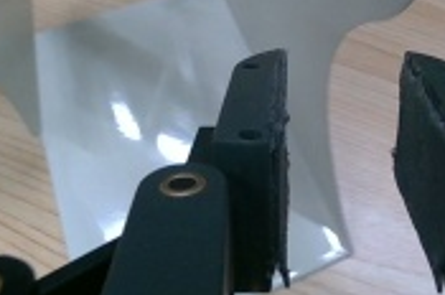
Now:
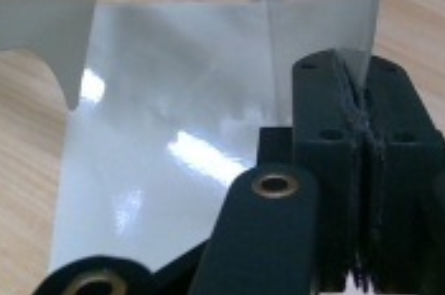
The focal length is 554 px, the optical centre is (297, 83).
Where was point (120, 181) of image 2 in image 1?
[83, 221]
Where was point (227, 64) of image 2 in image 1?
[201, 80]
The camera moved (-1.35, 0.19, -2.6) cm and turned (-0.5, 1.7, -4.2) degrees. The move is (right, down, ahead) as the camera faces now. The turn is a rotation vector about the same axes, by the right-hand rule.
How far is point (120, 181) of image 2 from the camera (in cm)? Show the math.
Match in image 1: (83, 221)
Lens distortion: small
With the camera's turn undone = (83, 221) rotated by (0.5, -1.7, 4.2) degrees = (55, 201)
Shift in x = 55 - 120 = -65 px
Pixels from centre = 55 - 297 = -242 px
Depth = (focal length * move right - pixels from centre * move ahead) / shift = (554 * (-1.35) - (-242) * (-2.6)) / (-65) = (-747.9 - 629.2) / (-65) = -1377.1 / (-65) = 21.2 cm
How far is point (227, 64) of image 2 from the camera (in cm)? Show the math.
Match in image 1: (201, 80)
Lens distortion: small
With the camera's turn undone = (201, 80) rotated by (0.5, -1.7, 4.2) degrees = (185, 67)
Shift in x = 185 - 227 = -42 px
Pixels from centre = 185 - 297 = -112 px
Depth = (focal length * move right - pixels from centre * move ahead) / shift = (554 * (-1.35) - (-112) * (-2.6)) / (-42) = (-747.9 - 291.2) / (-42) = -1039.1 / (-42) = 24.7 cm
